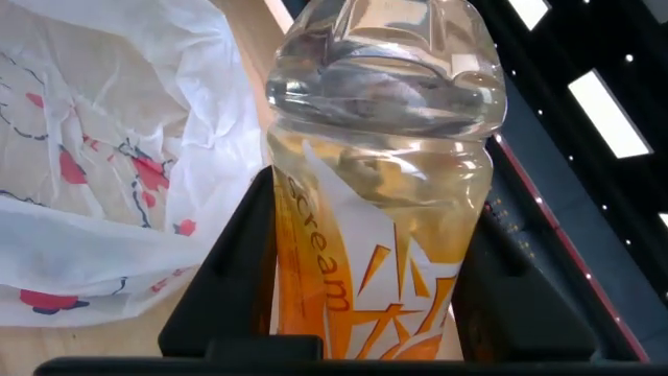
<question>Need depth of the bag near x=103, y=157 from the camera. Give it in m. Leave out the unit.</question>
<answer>0.269</answer>
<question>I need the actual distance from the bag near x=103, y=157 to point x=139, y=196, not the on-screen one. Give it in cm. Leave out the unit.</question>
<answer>4.0</answer>
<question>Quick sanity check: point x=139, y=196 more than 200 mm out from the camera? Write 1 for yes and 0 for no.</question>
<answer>1</answer>
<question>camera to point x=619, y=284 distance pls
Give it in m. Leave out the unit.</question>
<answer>1.841</answer>
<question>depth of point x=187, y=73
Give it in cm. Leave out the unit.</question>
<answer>35.2</answer>
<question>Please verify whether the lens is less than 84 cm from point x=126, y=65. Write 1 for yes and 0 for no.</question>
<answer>1</answer>
